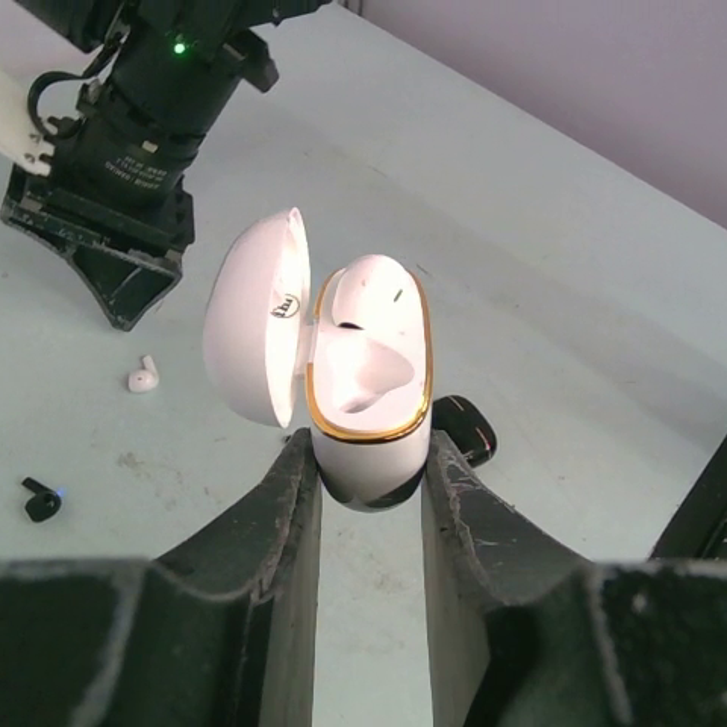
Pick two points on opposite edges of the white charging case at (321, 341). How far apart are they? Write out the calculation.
Physical span ≈ 4.8 cm
Edge pixels: (226, 259), (429, 434)
Apparent span = √((429 - 226)² + (434 - 259)²) = 268 px
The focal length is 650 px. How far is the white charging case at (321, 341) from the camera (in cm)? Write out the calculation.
Distance from the camera = focal length × physical span / apparent span = 650 × 4.8 / 268 = 11.6 cm
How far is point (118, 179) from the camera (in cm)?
35.2
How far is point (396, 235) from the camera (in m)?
0.577
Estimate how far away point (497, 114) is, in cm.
75.6
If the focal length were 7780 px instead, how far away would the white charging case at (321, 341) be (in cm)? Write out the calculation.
Distance from the camera = focal length × physical span / apparent span = 7780 × 4.8 / 268 = 139.3 cm
